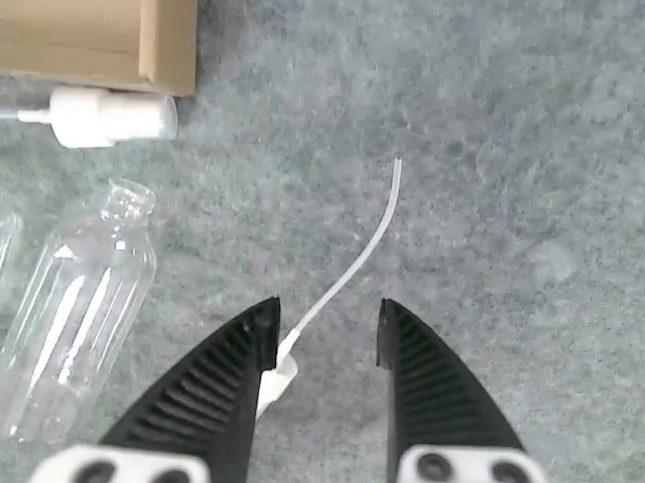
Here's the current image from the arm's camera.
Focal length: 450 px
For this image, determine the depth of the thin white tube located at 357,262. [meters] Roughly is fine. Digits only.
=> 0.21
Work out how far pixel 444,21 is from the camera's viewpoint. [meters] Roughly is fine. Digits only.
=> 0.18
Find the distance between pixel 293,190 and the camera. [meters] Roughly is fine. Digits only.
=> 0.20
